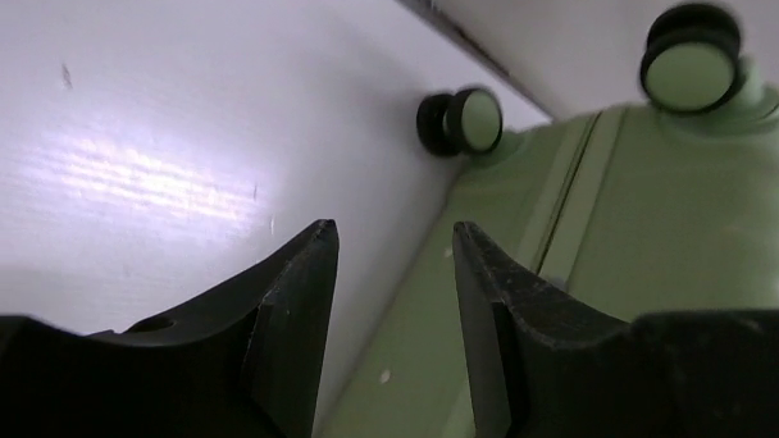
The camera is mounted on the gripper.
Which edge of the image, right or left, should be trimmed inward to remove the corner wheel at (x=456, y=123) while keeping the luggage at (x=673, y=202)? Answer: left
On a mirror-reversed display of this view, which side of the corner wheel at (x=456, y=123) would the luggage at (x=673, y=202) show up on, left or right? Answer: left
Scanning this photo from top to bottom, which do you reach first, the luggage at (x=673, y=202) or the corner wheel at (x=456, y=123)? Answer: the corner wheel
